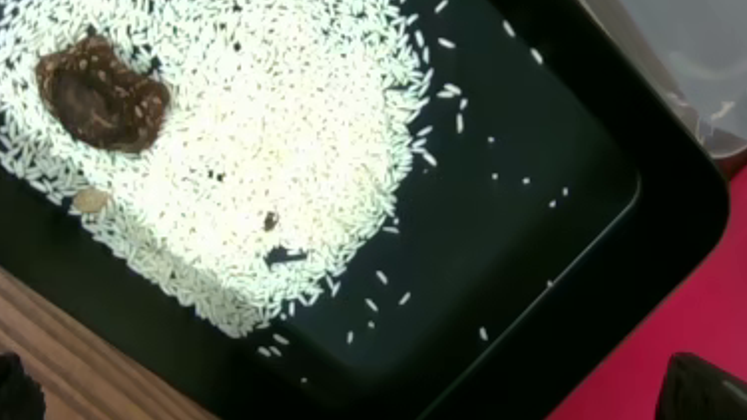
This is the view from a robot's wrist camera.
The forward offset of the black tray at column 395, row 413 from the gripper's fingertips along the gripper's pointing direction is 0.134 metres.
The off-center distance of the brown scrap at column 106, row 100 from the gripper centerline is 0.076 metres left.
Aiming the tool tip at the black tray at column 395, row 413 without moving forward requires 0.020 metres right and 0.152 metres down.
In the gripper's forward direction, the gap from the tips to the brown scrap at column 106, row 100 measures 0.120 metres.
